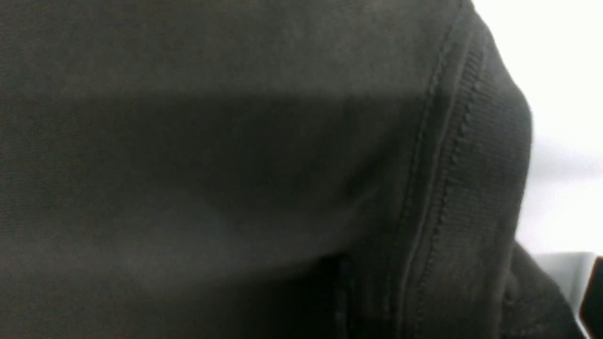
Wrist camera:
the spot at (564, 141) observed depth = 9.9 cm.
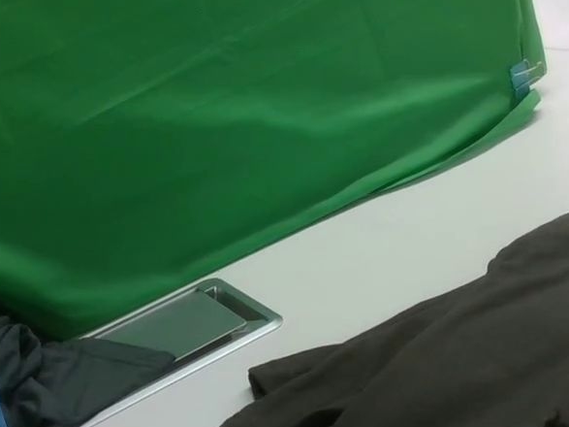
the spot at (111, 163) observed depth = 69.8 cm.
